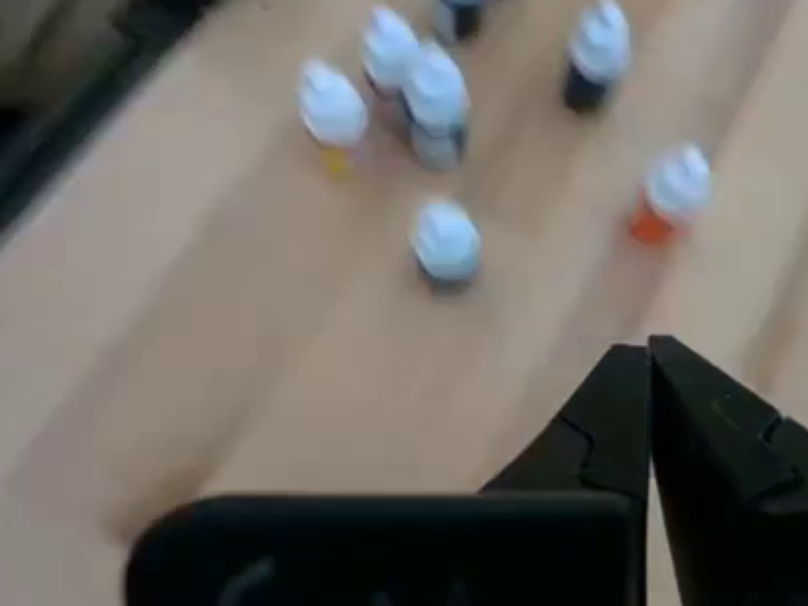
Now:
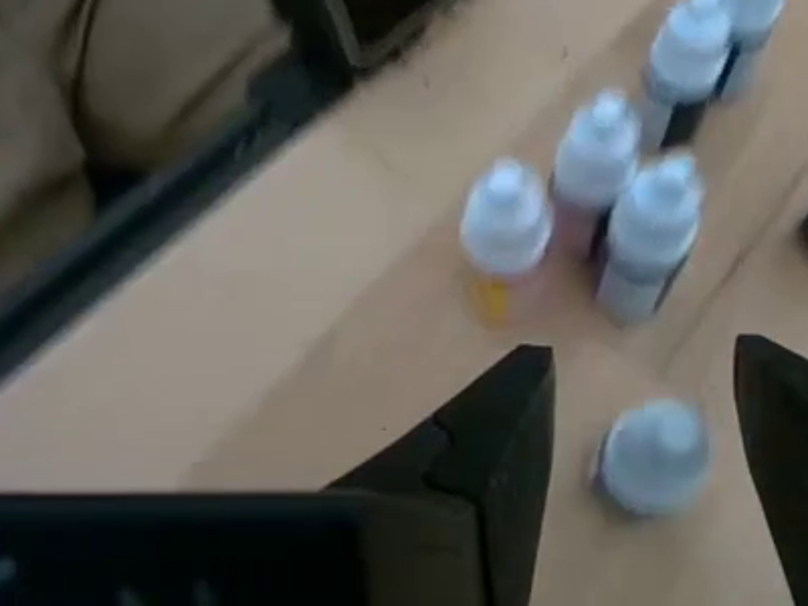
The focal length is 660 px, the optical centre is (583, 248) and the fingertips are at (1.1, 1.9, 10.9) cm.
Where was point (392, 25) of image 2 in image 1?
out of view
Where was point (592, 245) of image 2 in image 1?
[407, 117]
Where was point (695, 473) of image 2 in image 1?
[469, 233]
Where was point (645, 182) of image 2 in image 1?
[420, 69]
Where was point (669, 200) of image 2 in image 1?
[437, 80]
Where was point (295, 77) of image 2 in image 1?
[156, 13]
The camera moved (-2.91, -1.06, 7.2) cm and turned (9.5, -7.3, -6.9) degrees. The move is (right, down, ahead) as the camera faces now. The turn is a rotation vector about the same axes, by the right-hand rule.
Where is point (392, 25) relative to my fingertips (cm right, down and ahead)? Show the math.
Same point in image 1: out of view, so can't triangulate
Depth by eye ≈ 17.4 cm
Right of the camera = (x − centre x) × depth ÷ focal length = (392 − 583) × 17.4 ÷ 660 = -5.0 cm
Down from the camera = (y − centre y) × depth ÷ focal length = (25 − 248) × 17.4 ÷ 660 = -5.9 cm
Offset = (right, down, depth) − fingertips = (-5.0, -5.9, 17.4) − (1.1, 1.9, 10.9) = (-6.1, -7.8, 6.5) cm
Between the fingers? no
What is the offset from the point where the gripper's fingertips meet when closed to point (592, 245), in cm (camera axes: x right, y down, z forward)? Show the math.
Same point in image 1: (407, 117)
Lens distortion: small
Without the rotation = (407, 117) rotated by (-9.5, 7.3, 6.9) degrees = (507, 215)
Disparity in x = 507 − 592 = -85 px
Pixels from centre = 507 − 583 = -76 px
Depth = (focal length × move right − pixels from centre × move ahead) ÷ disparity = (660 × (-2.91) − (-76) × 7.2) ÷ (-85) = (-1920.6 − (-547.2)) ÷ (-85) = -1373.4 ÷ (-85) = 16.2 cm
Right of the camera = (x − centre x) × depth ÷ focal length = (592 − 583) × 16.2 ÷ 660 = 0.2 cm
Down from the camera = (y − centre y) × depth ÷ focal length = (245 − 248) × 16.2 ÷ 660 = -0.1 cm
Offset = (right, down, depth) − fingertips = (0.2, -0.1, 16.2) − (1.1, 1.9, 10.9) = (-0.9, -2.0, 5.3) cm
Between the fingers? no
